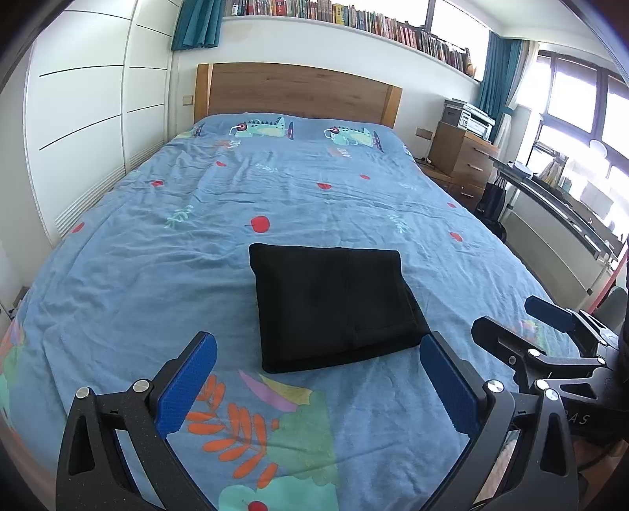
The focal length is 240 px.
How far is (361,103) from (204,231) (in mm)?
1690

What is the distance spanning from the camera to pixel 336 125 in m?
1.360

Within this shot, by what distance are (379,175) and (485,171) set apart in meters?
1.488

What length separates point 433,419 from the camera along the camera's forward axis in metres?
0.245

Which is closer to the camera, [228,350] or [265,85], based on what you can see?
[228,350]

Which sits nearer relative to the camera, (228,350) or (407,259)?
(228,350)

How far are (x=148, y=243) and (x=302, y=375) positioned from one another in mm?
382

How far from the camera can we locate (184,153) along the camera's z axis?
2.714 feet

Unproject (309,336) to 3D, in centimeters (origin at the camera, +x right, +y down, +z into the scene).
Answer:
(-0.6, 8.4, 27.7)

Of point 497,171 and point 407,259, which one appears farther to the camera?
point 497,171

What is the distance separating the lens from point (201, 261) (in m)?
0.385

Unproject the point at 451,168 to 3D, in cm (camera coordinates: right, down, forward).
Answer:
(112.0, -78.9, 164.2)

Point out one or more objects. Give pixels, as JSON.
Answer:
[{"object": "blown-out window", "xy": [582, 102]}]

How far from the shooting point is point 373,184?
82.9 centimetres

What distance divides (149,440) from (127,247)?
485 millimetres

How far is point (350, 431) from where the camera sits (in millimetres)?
233

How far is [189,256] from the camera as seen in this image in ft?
1.280

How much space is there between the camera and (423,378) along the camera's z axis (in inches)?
11.59
